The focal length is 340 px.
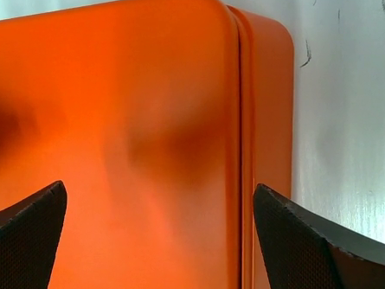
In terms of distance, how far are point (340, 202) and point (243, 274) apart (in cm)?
7.5

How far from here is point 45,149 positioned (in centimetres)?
18.8

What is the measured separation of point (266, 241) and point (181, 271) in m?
0.063

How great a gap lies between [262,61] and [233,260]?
95 millimetres

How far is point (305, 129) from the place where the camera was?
206 mm

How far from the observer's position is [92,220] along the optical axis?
0.190 m

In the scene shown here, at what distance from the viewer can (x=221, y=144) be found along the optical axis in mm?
146

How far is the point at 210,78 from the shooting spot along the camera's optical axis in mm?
141

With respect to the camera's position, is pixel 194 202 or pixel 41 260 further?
pixel 194 202

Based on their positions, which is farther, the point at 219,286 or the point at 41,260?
the point at 219,286

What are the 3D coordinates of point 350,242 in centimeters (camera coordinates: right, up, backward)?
(3.9, -2.5, -8.7)

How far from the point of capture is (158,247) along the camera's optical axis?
177mm

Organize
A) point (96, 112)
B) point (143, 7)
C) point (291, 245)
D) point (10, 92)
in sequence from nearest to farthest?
1. point (291, 245)
2. point (143, 7)
3. point (96, 112)
4. point (10, 92)

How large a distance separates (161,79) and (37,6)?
0.272m

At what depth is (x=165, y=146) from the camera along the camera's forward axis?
15.8 centimetres

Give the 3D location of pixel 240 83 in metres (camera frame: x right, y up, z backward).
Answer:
(0.020, 0.026, -0.148)

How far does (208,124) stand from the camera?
5.76 inches
